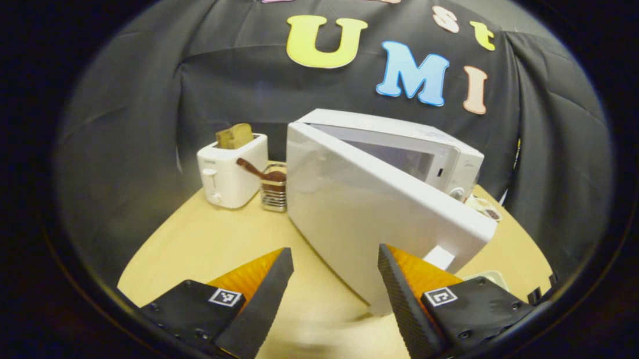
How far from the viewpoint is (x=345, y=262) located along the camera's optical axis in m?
0.27

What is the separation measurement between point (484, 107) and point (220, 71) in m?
1.39

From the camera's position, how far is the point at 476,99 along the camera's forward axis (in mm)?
653

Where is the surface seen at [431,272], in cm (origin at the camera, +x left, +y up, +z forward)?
(-7.0, -7.0, 9.0)

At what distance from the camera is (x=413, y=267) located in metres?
0.10

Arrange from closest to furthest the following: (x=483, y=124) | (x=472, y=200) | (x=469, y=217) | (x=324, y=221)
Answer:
(x=469, y=217) → (x=324, y=221) → (x=472, y=200) → (x=483, y=124)

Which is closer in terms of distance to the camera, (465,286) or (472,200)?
(465,286)

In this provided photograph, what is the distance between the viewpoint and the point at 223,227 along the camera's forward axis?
1.343 ft

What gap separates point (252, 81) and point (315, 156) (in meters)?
0.62

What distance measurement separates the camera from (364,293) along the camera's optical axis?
243 mm

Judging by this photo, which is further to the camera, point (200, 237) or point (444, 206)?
point (200, 237)

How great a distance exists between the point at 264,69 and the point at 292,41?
0.612ft

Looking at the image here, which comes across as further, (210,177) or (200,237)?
(210,177)

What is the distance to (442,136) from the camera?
411mm

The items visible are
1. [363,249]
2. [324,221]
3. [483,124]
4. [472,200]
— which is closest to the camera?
[363,249]

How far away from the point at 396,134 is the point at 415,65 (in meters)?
0.62

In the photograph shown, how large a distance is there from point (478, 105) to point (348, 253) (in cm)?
110.1

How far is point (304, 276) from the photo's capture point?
1.030 ft

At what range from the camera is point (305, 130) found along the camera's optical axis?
30.5 cm

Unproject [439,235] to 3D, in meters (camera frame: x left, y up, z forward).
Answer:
(-0.099, -0.056, 0.126)

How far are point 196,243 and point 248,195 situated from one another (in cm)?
22.2

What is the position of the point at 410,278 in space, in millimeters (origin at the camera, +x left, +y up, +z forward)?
(-53, -70, 88)

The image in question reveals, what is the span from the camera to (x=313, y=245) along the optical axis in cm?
36.7
